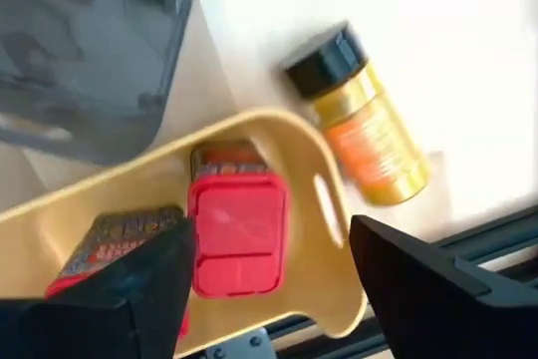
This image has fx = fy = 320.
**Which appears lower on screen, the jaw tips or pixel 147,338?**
pixel 147,338

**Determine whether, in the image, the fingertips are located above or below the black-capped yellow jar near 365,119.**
below

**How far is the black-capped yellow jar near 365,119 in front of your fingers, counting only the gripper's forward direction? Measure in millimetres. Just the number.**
91

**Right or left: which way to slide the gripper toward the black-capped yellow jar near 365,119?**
right

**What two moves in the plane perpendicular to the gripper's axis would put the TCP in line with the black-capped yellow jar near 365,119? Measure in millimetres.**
right: 62, then up: 23

